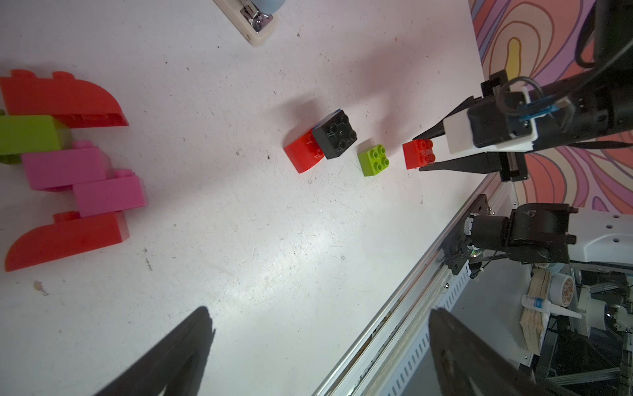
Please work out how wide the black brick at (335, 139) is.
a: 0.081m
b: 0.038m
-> b
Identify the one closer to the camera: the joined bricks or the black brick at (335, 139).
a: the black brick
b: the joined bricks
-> b
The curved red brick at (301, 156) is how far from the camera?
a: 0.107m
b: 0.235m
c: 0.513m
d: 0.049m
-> b
